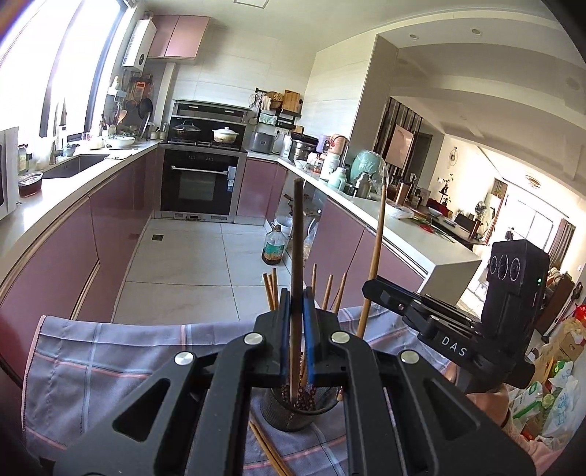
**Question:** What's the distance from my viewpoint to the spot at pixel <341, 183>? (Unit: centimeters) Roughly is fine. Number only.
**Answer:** 153

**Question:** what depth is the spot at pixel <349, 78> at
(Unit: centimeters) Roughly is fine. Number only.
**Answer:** 166

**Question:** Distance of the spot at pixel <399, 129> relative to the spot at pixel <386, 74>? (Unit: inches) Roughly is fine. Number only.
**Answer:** 80

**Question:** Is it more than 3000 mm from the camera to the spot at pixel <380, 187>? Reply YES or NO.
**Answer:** NO

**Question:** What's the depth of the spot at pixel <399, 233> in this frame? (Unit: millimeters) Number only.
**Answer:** 915

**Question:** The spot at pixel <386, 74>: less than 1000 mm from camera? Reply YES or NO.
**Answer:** NO

